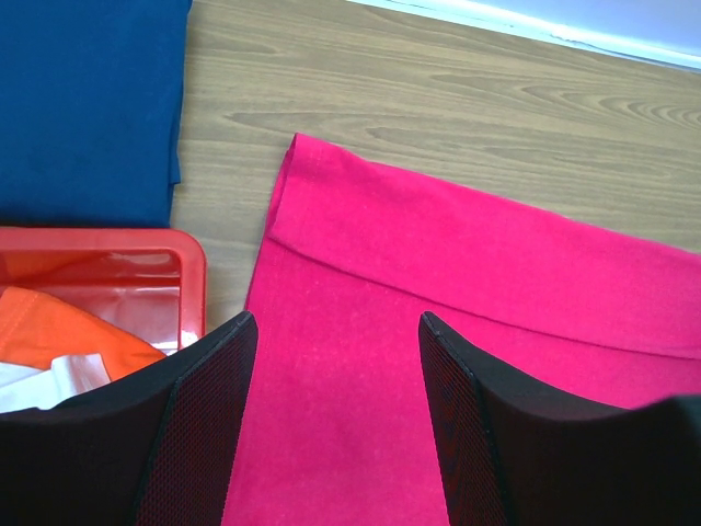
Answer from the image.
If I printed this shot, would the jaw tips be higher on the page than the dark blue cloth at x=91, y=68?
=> No.
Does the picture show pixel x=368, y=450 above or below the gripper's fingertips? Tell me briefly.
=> Pixel x=368, y=450 appears below the gripper's fingertips in the picture.
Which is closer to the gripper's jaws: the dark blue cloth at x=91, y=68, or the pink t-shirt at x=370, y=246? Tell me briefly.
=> The pink t-shirt is the closer one.
